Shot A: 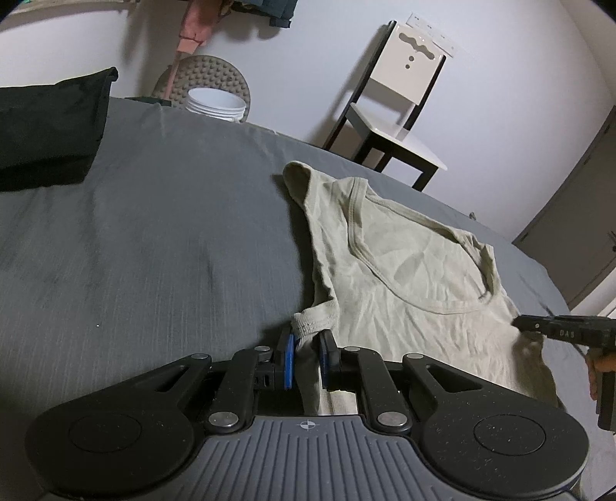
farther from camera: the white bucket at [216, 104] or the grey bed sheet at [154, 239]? The white bucket.
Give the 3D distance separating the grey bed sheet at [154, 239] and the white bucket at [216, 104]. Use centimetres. About 98.6 cm.
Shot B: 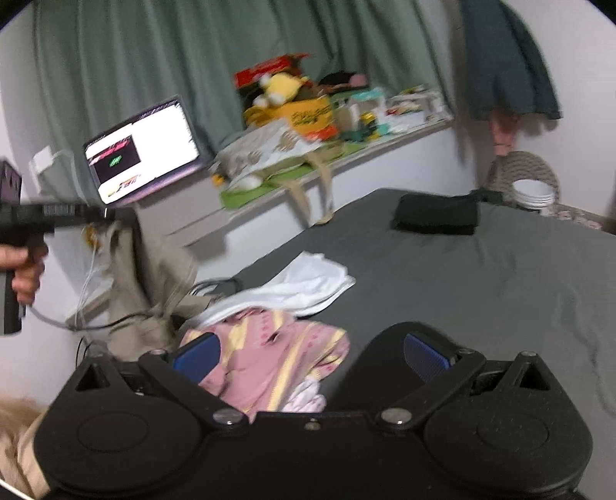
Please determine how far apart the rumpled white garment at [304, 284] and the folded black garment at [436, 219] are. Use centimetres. About 35.0 cm.
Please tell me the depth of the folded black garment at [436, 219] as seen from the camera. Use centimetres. About 62.6 cm.
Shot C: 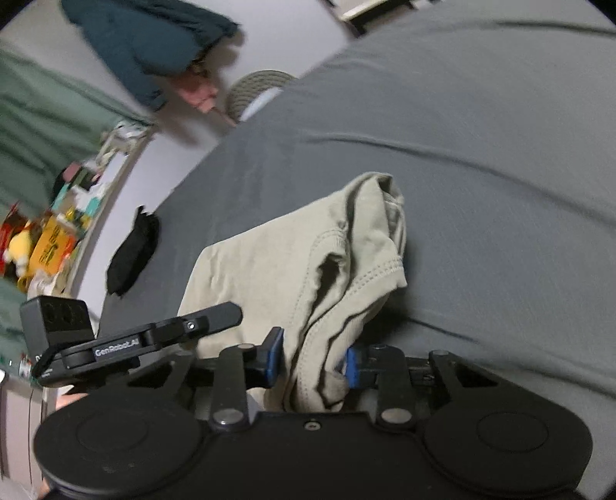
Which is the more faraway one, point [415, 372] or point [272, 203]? Point [272, 203].
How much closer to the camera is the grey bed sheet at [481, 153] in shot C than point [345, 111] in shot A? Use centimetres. 107.4 cm.
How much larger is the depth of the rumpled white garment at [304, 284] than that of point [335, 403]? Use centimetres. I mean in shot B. About 18.9 cm.
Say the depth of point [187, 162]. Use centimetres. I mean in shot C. About 126.5 cm.
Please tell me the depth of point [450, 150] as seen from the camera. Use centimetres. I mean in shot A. About 153.4 cm.
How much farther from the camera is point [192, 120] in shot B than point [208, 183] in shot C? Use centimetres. 61.3 cm.
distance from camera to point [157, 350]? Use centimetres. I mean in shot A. About 12.2 cm.
